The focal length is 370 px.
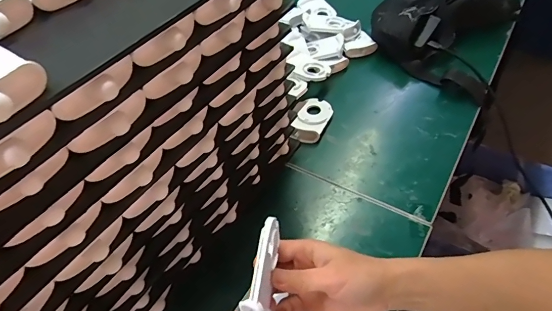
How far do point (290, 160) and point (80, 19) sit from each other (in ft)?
1.000

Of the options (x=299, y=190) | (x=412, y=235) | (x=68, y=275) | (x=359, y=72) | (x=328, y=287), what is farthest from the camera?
(x=359, y=72)

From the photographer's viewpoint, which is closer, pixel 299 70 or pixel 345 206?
pixel 345 206

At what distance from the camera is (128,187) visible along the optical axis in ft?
0.952

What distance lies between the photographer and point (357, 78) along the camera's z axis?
62.4 cm

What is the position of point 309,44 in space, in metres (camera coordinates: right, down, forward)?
(0.061, -0.199, 0.669)

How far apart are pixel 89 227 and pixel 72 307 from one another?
0.254ft

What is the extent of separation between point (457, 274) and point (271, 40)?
0.283 metres

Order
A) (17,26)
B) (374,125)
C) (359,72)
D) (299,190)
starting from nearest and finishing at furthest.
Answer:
(17,26)
(299,190)
(374,125)
(359,72)

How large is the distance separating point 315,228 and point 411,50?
1.164 feet

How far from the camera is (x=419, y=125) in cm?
53.5

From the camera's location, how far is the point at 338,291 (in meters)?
0.328

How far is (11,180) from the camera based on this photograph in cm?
21.1

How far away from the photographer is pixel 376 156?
50.3cm

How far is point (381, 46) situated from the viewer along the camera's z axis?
2.105 feet

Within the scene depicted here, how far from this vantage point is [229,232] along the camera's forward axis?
0.446 meters

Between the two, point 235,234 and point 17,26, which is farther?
point 235,234

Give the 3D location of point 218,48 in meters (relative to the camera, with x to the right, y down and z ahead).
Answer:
(-0.047, -0.088, 0.311)

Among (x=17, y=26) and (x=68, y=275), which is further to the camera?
(x=68, y=275)

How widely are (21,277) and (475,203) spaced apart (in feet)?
4.069

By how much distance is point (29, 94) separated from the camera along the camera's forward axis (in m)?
0.203

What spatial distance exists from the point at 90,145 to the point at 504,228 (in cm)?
116.0

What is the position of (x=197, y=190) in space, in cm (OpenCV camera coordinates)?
(-7.8, 3.5, 38.4)
